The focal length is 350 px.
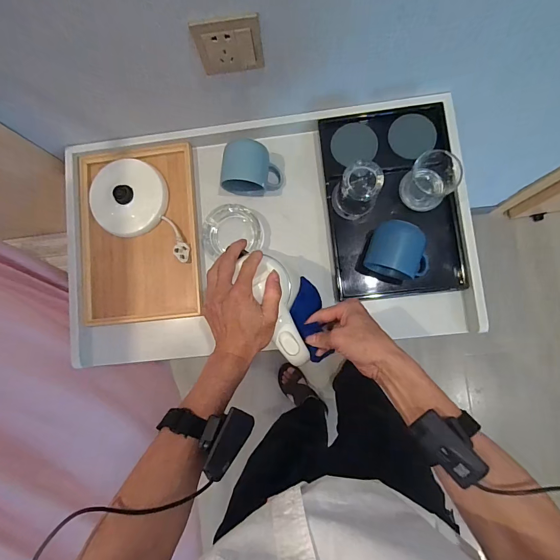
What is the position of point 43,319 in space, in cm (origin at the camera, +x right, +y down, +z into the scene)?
(-52.3, 8.8, 76.4)

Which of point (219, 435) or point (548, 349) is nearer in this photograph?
point (219, 435)

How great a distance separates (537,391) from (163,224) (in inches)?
64.88

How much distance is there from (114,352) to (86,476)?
398 mm

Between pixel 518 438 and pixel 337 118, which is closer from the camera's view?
pixel 337 118

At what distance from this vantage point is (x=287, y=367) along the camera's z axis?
1464 millimetres

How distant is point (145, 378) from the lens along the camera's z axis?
3.276ft

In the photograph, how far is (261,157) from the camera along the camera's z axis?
0.618 meters

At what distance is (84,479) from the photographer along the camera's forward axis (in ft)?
2.837

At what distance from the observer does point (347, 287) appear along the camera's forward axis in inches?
26.12

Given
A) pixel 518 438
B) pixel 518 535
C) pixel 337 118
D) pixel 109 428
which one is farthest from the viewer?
pixel 518 438

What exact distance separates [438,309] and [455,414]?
0.288m

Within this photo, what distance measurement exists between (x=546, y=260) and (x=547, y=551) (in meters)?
1.522

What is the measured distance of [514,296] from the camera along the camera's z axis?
4.971 feet

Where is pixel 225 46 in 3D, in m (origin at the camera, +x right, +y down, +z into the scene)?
(-0.074, -0.313, 0.463)

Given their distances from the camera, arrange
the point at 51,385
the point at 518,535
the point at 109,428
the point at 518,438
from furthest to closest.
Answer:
the point at 518,438 > the point at 109,428 > the point at 51,385 > the point at 518,535

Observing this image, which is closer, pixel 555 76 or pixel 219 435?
pixel 219 435

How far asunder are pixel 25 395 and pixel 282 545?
0.728 meters

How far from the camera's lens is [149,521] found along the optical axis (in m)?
0.328

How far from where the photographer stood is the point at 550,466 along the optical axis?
143.9cm

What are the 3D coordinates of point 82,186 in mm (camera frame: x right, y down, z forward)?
(-395, -187, 691)

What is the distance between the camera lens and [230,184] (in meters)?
0.619

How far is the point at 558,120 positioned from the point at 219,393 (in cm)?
122.9
